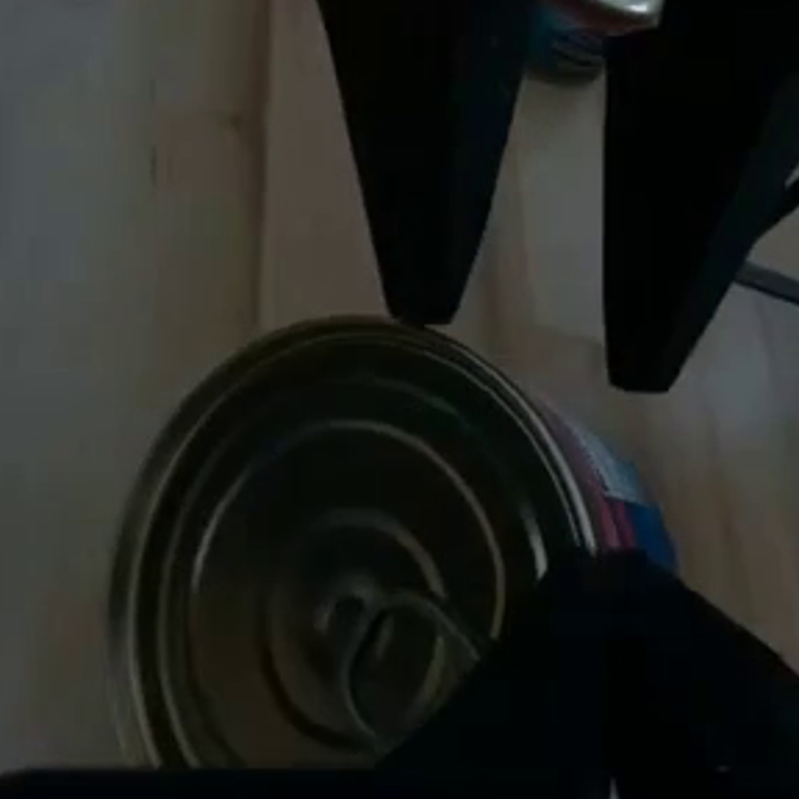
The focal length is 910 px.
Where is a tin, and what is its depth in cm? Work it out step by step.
Position in the image: (367, 492)
Opposite edges: (114, 683), (538, 403)
Size in pixels = sqrt((538 - 114)^2 + (683 - 403)^2) = 508 px
Real size ≈ 7.1 cm
Distance from the camera = focal length * real size / size in pixels = 910 * 7.1 / 508 = 12.7 cm
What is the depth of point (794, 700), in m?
0.07
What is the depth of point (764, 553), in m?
0.31
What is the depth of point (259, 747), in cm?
12.1
